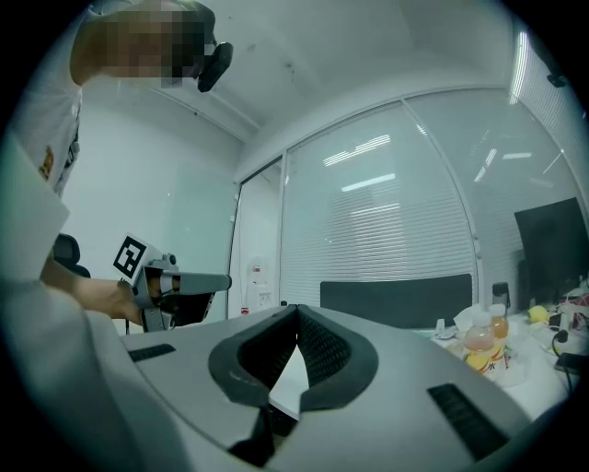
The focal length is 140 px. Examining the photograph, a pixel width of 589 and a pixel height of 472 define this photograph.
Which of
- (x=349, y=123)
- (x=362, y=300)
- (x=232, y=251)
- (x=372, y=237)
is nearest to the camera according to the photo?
(x=362, y=300)

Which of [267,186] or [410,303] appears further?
[267,186]

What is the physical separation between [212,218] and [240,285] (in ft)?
3.421

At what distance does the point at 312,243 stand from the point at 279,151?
1.187 m

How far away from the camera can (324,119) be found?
3.791 feet

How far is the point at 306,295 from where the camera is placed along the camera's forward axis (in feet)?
2.909

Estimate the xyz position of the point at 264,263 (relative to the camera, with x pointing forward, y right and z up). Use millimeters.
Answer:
(2024, -474, -414)

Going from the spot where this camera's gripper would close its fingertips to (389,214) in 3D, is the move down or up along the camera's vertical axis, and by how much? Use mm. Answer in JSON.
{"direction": "up", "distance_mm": 172}

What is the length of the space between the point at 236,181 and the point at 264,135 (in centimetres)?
84.9

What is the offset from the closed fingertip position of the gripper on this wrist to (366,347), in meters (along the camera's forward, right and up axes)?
(-0.057, 0.039, 0.002)

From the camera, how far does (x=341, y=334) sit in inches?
2.50

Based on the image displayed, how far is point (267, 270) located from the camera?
6.594 ft

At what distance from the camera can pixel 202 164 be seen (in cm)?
159.0

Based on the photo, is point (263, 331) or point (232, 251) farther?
point (232, 251)

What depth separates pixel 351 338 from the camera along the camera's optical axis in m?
0.058

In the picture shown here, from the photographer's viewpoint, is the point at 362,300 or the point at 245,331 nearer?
the point at 245,331

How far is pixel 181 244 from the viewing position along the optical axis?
1291mm

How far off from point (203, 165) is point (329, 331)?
2255 millimetres

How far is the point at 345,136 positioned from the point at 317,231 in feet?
2.818

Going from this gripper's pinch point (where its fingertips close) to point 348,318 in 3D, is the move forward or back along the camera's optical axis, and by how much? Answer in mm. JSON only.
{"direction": "back", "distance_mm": 25}

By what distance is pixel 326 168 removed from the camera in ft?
3.443

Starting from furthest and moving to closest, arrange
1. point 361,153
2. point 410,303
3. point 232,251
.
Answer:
point 232,251 → point 361,153 → point 410,303

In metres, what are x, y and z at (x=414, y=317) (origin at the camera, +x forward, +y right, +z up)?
(0.474, 0.552, -0.383)

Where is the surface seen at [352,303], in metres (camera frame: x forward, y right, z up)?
(0.677, 0.306, -0.369)

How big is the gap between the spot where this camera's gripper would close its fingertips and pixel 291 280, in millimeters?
930

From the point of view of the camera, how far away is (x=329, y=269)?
83.5 centimetres

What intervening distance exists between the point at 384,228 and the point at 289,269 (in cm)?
70.0
